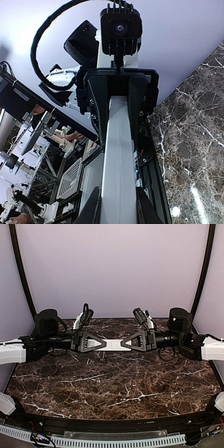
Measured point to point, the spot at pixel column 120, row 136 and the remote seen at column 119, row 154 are 0.7 inches apart.
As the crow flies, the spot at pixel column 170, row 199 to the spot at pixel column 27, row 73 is 30.7 inches.
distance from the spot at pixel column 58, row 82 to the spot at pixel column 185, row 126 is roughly 16.2 inches
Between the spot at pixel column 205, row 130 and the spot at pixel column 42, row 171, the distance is 141.3 inches.
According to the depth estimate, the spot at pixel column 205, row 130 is 15.8 inches from the camera.
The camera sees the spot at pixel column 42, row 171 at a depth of 126.1 inches.
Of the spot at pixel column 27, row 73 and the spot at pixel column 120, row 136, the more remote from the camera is the spot at pixel column 27, row 73.
